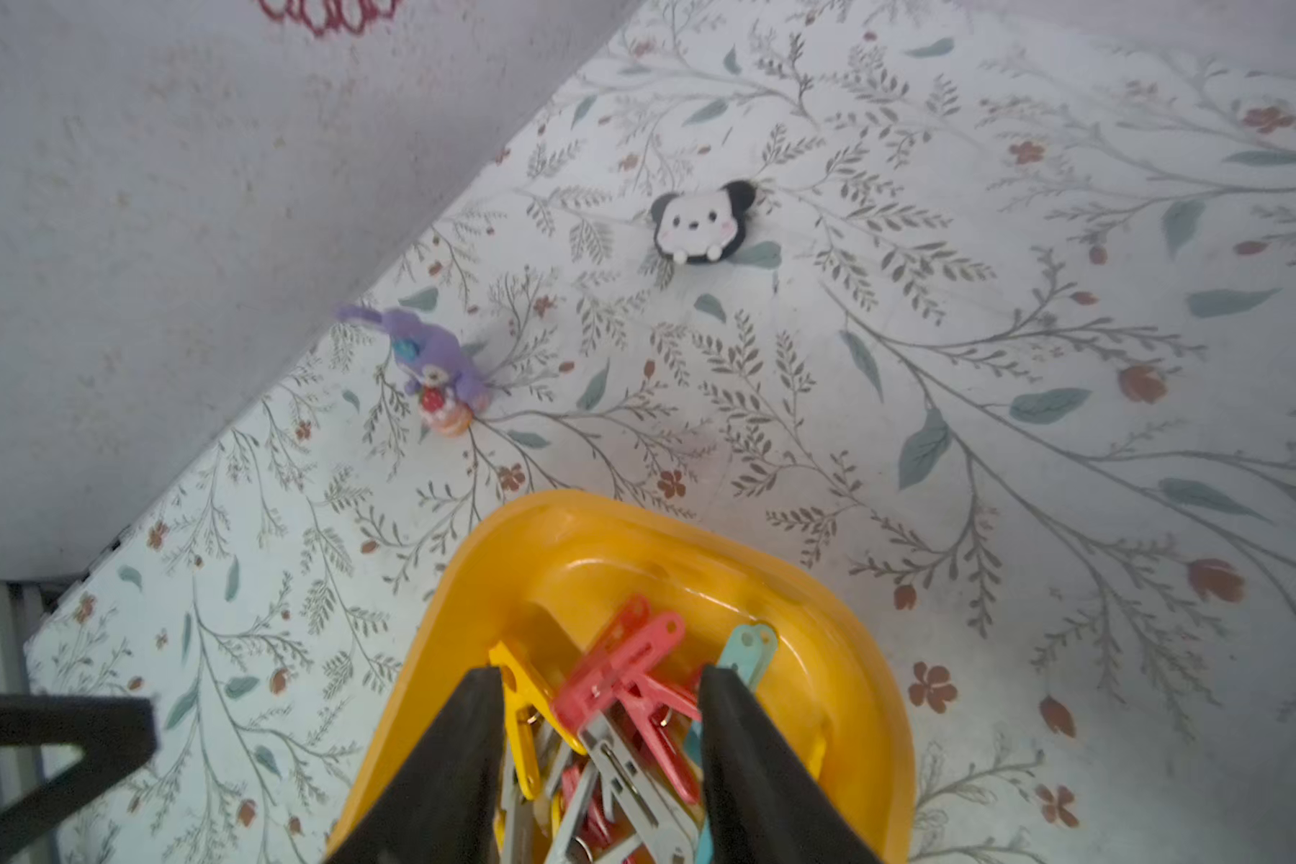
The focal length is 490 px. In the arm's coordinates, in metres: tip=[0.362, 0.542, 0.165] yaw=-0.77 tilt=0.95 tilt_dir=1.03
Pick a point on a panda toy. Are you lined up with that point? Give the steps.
Panda toy: pixel (703, 220)
Spot straight below the gripper: (691, 687)
Error right in the picture ≈ 0.025 m
Error up in the picture ≈ 0.217 m
Picture right, in the arm's axes = (cos(yaw), sin(yaw)) = (cos(-0.77), sin(-0.77)) = (0.718, -0.696)
Picture up, in the arm's axes = (-sin(yaw), cos(yaw)) = (0.696, 0.718)
Move = error right × picture right + error up × picture up = 0.025 × (0.718, -0.696) + 0.217 × (0.696, 0.718) = (0.169, 0.138) m
Target = tip + move = (0.362, 0.542) + (0.169, 0.138) = (0.531, 0.680) m
Length of the move = √(0.169² + 0.138²) = 0.218 m
Lined up (within 0.02 m)? 0.218 ≥ 0.02, so no
